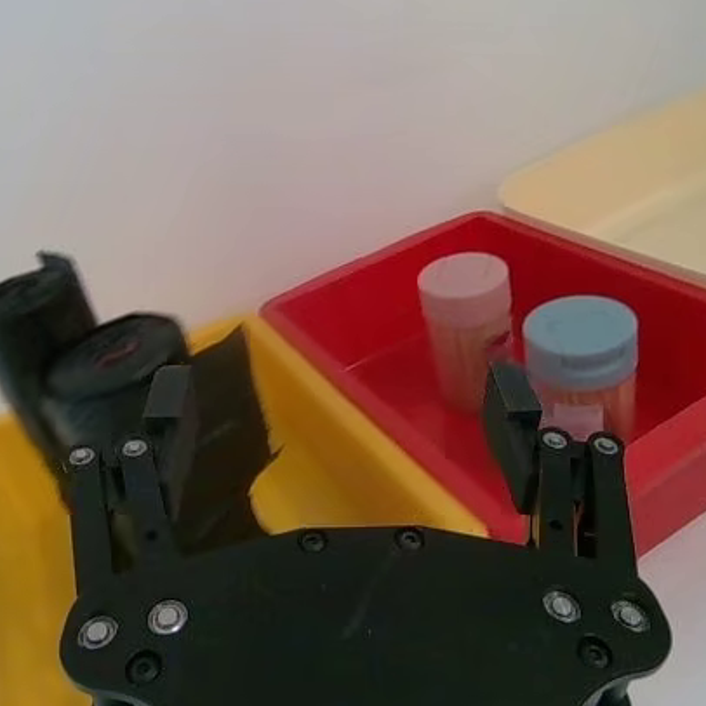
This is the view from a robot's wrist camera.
Does the pink-lid jar at (465, 308) stretch wider than 1 inch?
=> yep
What does the pink-lid jar at (465, 308) measure lengthwise?
=> approx. 4 inches
Between the blue-lid jar at (581, 348) and the smoother black roll at (120, 378), how far is it?
=> approx. 8 inches
